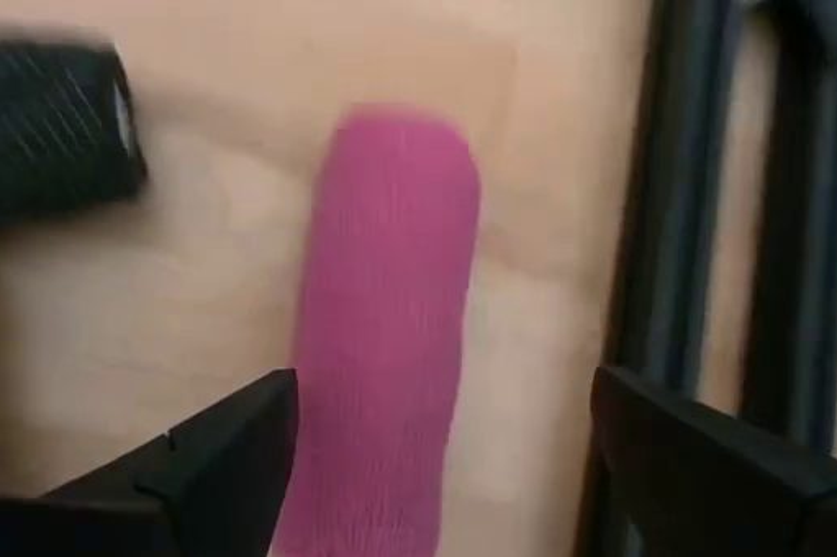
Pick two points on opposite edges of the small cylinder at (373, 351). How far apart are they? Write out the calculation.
Real size ≈ 4.1 cm
Edges: (294, 342), (460, 362)
Size in the image = sqrt((460 - 294)^2 + (362 - 342)^2) = 167 px
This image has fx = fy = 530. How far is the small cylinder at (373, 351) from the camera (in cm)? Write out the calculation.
Distance from the camera = focal length * real size / size in the image = 530 * 4.1 / 167 = 13.0 cm
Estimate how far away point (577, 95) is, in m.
0.16
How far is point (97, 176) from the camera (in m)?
0.11
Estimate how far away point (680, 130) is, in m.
0.15
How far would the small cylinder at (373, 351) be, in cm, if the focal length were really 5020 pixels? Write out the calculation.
Distance from the camera = focal length * real size / size in the image = 5020 * 4.1 / 167 = 123.2 cm
